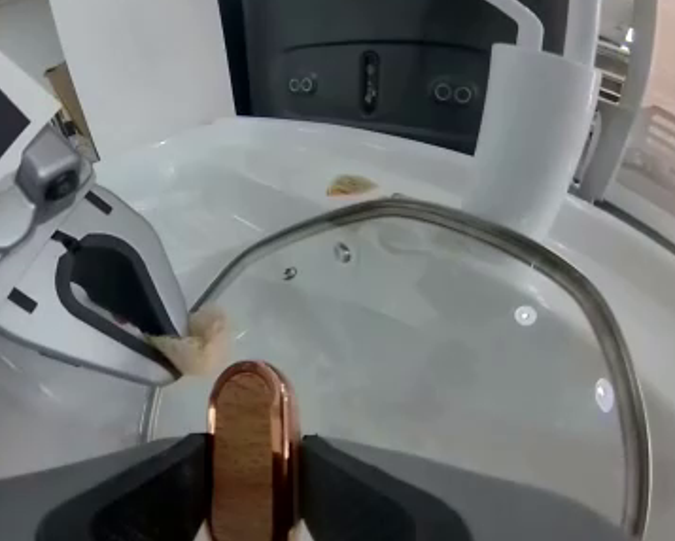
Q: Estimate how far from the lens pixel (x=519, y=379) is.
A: Approx. 16.2 cm
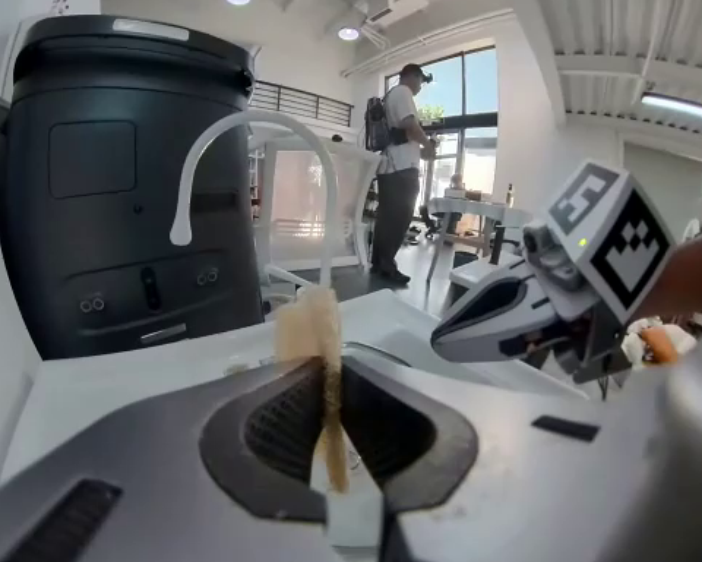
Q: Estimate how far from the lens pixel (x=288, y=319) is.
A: Approx. 10.9 cm
